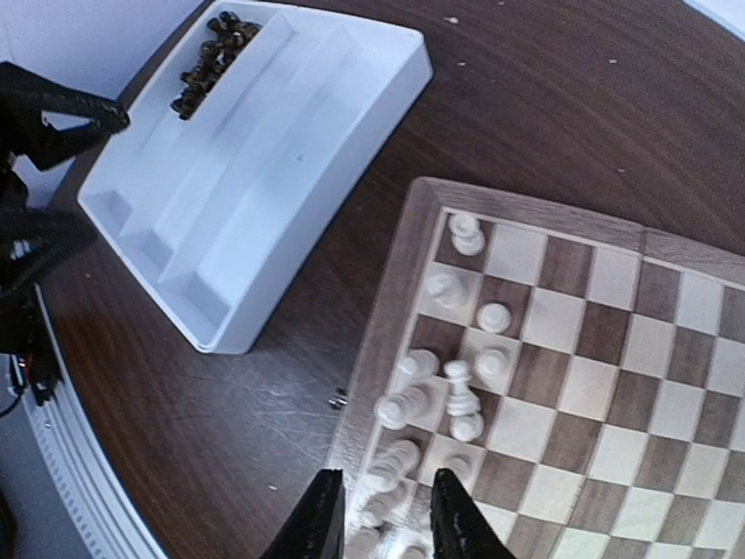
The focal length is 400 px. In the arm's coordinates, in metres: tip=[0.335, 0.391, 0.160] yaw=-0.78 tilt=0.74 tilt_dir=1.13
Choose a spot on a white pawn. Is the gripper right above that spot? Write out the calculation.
White pawn: pixel (399, 408)
Where the gripper would land: (448, 432)
Error right in the picture ≈ -0.014 m
Error up in the picture ≈ 0.017 m
Picture right, in the arm's axes = (cos(yaw), sin(yaw)) = (cos(-0.78), sin(-0.78)) = (0.711, -0.703)
Picture up, in the arm's axes = (-sin(yaw), cos(yaw)) = (0.703, 0.711)
Move = error right × picture right + error up × picture up = -0.014 × (0.711, -0.703) + 0.017 × (0.703, 0.711) = (0.002, 0.022) m
Goal = tip + move = (0.335, 0.391) + (0.002, 0.022) = (0.337, 0.413) m
Length of the move = √(0.002² + 0.022²) = 0.022 m
Lined up (within 0.02 m)? 0.022 ≥ 0.02, so no
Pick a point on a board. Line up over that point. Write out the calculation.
Board: pixel (609, 453)
Where the gripper would land: (448, 432)
Error right in the picture ≈ 0.089 m
Error up in the picture ≈ -0.019 m
Picture right, in the arm's axes = (cos(yaw), sin(yaw)) = (cos(-0.78), sin(-0.78)) = (0.711, -0.703)
Picture up, in the arm's axes = (-sin(yaw), cos(yaw)) = (0.703, 0.711)
Move = error right × picture right + error up × picture up = 0.089 × (0.711, -0.703) + (-0.019) × (0.703, 0.711) = (0.050, -0.076) m
Goal = tip + move = (0.335, 0.391) + (0.050, -0.076) = (0.385, 0.315) m
Length of the move = √(0.050² + (-0.076)²) = 0.091 m
Lined up to begin with (within 0.02 m)? 0.091 ≥ 0.02, so no
